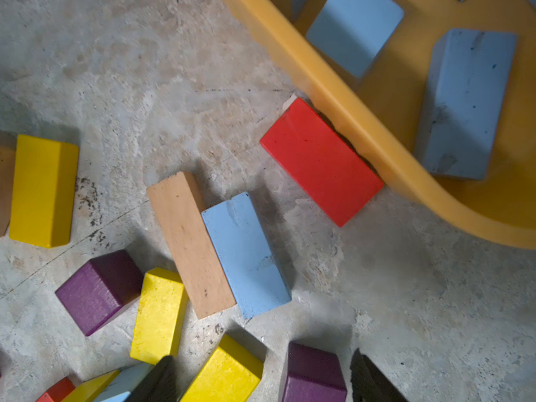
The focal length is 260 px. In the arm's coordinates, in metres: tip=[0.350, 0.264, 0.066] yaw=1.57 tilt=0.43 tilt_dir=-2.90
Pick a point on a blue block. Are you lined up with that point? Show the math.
Blue block: at (260, 290)
Where the gripper would land: (268, 317)
Offset right in the picture ~ -0.005 m
Offset up in the picture ~ 0.014 m
Picture right, in the arm's axes = (cos(yaw), sin(yaw)) = (cos(1.57), sin(1.57)) = (0.001, 1.000)
Picture up, in the arm's axes = (-sin(yaw), cos(yaw)) = (-1.000, 0.001)
Move = offset right * picture right + offset up * picture up = -0.005 * (0.001, 1.000) + 0.014 * (-1.000, 0.001) = (-0.014, -0.005) m
Target = tip + move = (0.350, 0.264) + (-0.014, -0.005) = (0.336, 0.259) m
Length of the move = sqrt((-0.014)**2 + (-0.005)**2) = 0.015 m
Lined up (within 0.02 m)? 0.015 < 0.02, so yes
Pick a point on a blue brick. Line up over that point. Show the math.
Blue brick: at (358, 19)
Where the gripper would land: (268, 317)
Offset right in the picture ~ 0.037 m
Offset up in the picture ~ 0.129 m
Picture right, in the arm's axes = (cos(yaw), sin(yaw)) = (cos(1.57), sin(1.57)) = (0.001, 1.000)
Picture up, in the arm's axes = (-sin(yaw), cos(yaw)) = (-1.000, 0.001)
Move = offset right * picture right + offset up * picture up = 0.037 * (0.001, 1.000) + 0.129 * (-1.000, 0.001) = (-0.129, 0.037) m
Target = tip + move = (0.350, 0.264) + (-0.129, 0.037) = (0.221, 0.301) m
Length of the move = sqrt((-0.129)**2 + 0.037**2) = 0.134 m
Lined up before the move (within 0.02 m)? 0.134 >= 0.02, so no
